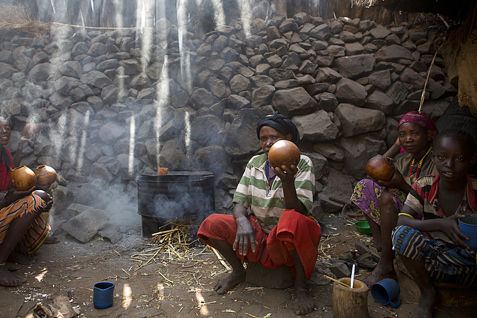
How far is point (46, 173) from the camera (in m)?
3.168
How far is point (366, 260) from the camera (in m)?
2.768
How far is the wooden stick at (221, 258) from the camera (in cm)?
310.5
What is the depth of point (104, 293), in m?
2.293
